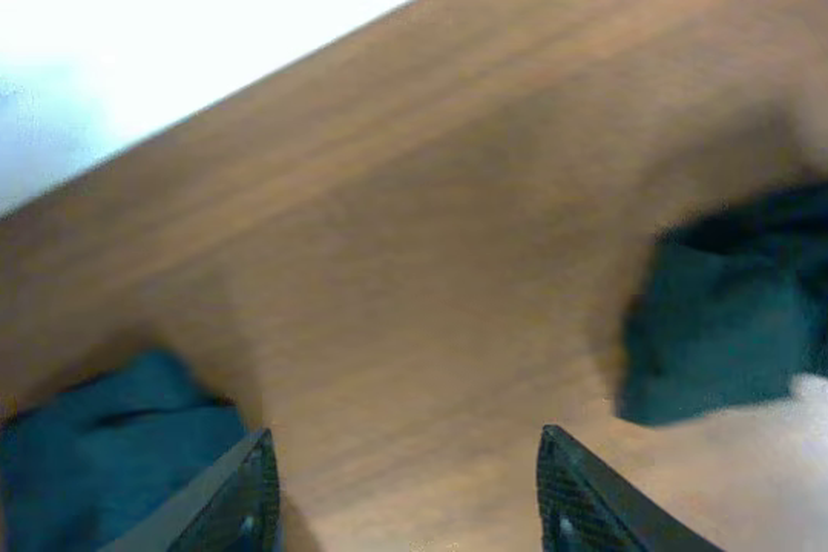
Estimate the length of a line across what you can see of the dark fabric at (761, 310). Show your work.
Actual size ≈ 14.6 cm
Edge pixels: (742, 206), (778, 397)
Apparent size = √((778 - 742)² + (397 - 206)²) = 194 px
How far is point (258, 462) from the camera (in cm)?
8.3
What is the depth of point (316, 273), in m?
0.464
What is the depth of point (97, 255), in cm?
52.6
